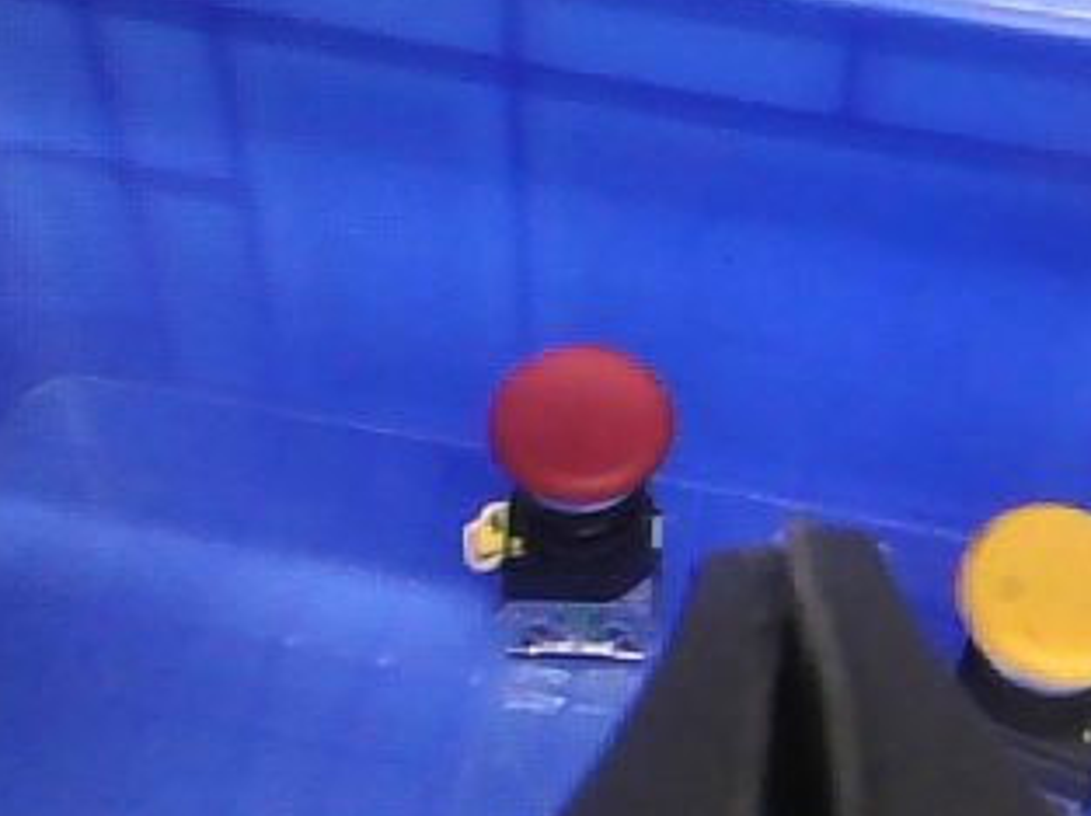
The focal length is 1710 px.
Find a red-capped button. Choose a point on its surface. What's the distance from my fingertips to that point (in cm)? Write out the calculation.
Where the fingertips would meet: at (800, 672), depth ≈ 11.7 cm
Red-capped button: at (576, 416), depth ≈ 35.3 cm
Ahead = object depth − fingertip depth = 35.3 − 11.7 = 23.6 cm
Right of the fingertips ≈ -4.0 cm
Down from the fingertips ≈ 1.2 cm
Total distance = √(ahead² + right² + down²) = √(23.6² + (-4.0)² + 1.2²) = 24.0 cm
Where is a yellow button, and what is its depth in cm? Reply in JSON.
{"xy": [1057, 591], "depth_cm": 32.9}
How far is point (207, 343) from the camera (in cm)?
42.6
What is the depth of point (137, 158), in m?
0.388
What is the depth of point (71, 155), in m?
0.390
